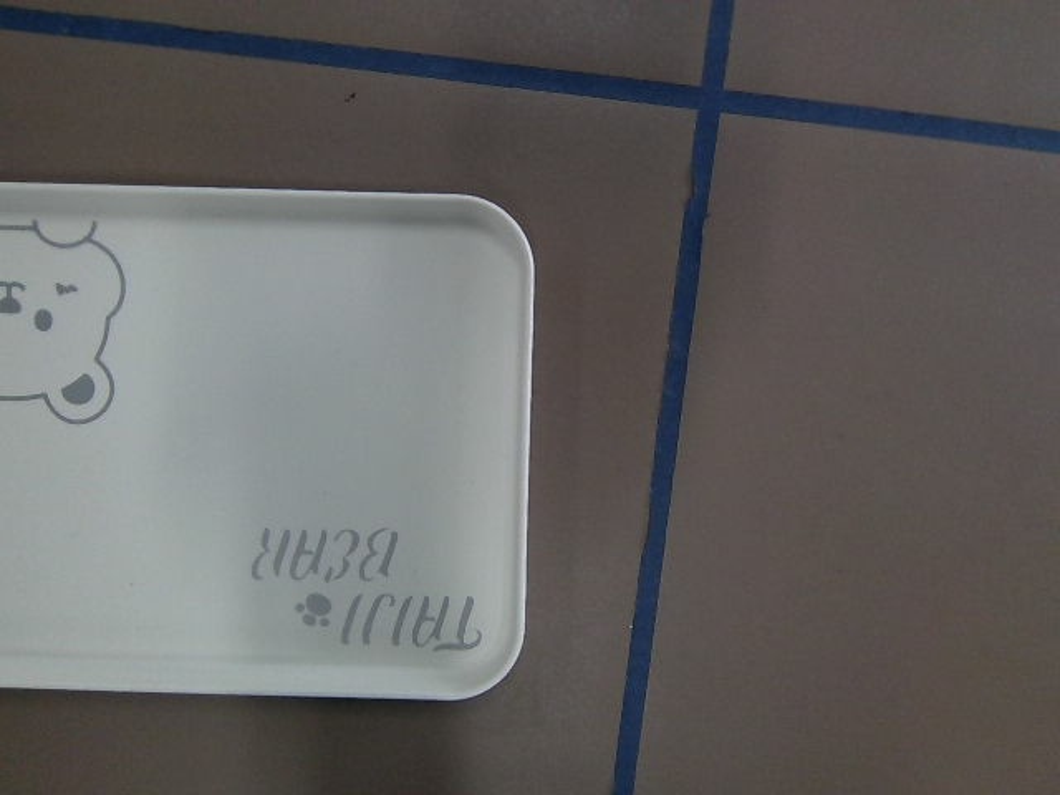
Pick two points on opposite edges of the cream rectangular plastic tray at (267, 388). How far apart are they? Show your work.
True size ≈ 22.6 cm
Opposite edges: (254, 693), (267, 191)
Size in the image = √((267 - 254)² + (693 - 191)²) = 502 px
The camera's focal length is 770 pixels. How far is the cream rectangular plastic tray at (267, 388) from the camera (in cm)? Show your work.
Distance from the camera = focal length × true size / size in the image = 770 × 22.6 / 502 = 34.7 cm
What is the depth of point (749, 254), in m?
0.35
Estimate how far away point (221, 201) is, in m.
0.34
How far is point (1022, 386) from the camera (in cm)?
35.2
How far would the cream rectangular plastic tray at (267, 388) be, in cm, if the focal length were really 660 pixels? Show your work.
Distance from the camera = focal length × true size / size in the image = 660 × 22.6 / 502 = 29.7 cm
